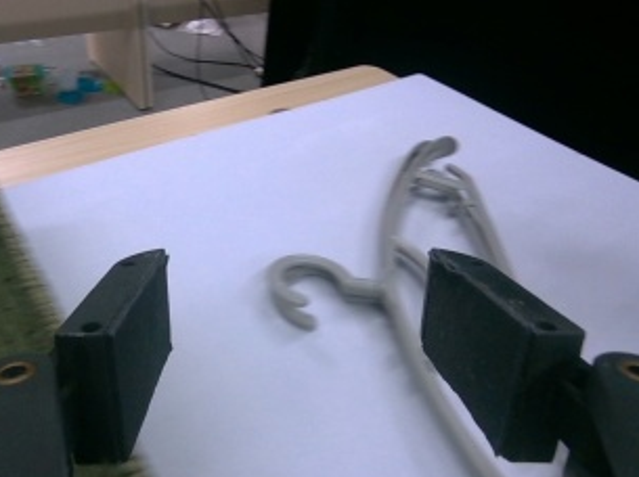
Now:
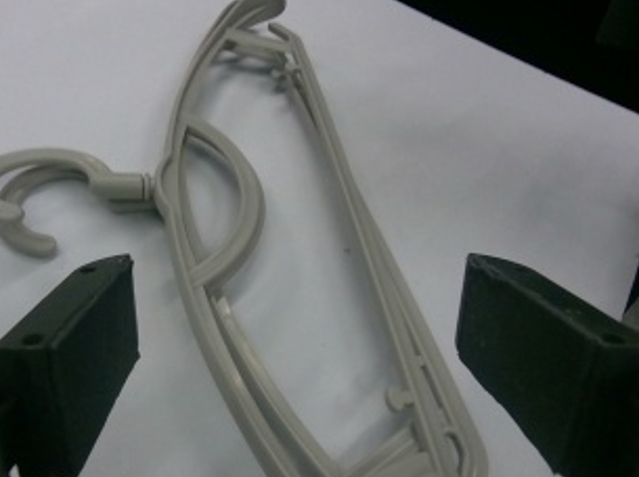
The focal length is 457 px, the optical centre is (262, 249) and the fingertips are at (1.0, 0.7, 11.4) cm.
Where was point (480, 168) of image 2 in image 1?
[628, 291]
